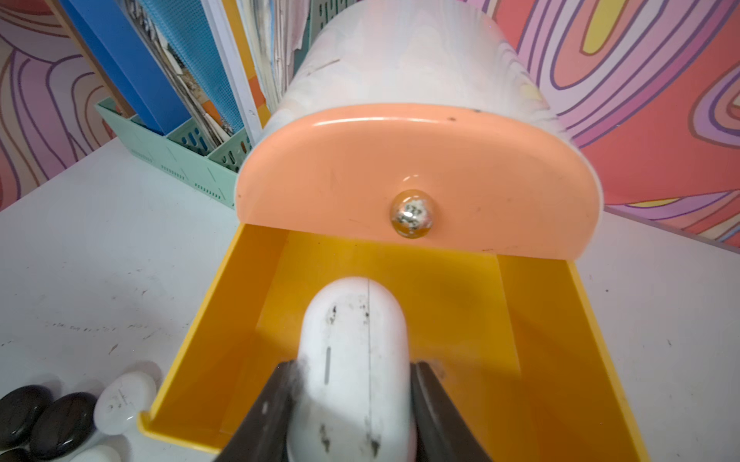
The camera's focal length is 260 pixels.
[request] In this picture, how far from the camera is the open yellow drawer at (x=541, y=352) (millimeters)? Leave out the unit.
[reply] 176
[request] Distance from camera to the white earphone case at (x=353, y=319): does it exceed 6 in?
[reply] No.
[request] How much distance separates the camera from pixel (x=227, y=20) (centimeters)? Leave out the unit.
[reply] 24.4
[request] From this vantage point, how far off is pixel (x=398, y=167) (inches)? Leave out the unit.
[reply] 4.8
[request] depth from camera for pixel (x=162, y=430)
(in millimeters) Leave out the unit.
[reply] 118
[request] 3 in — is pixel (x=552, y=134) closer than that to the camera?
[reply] No.
